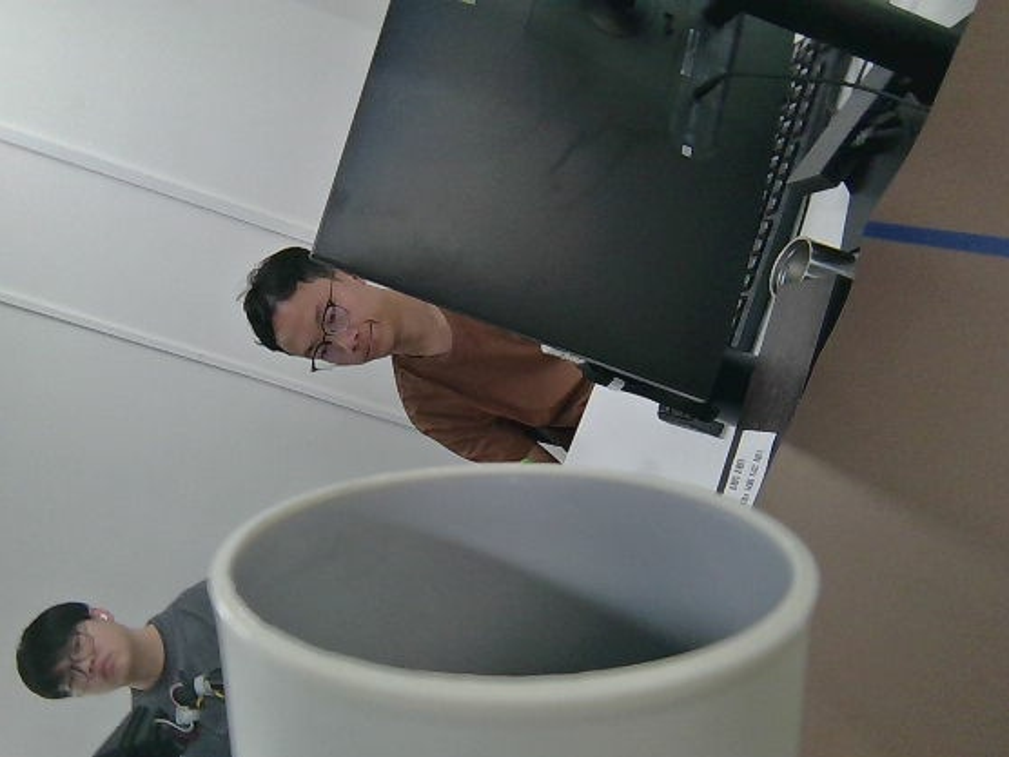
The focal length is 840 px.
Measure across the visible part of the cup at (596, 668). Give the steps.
True size ≈ 7.1 cm
Edge pixels: (224, 668), (803, 668)
Apparent size = 803 − 224 = 579 px
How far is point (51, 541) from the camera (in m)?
2.522
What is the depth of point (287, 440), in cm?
252.8
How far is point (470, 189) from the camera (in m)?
0.593
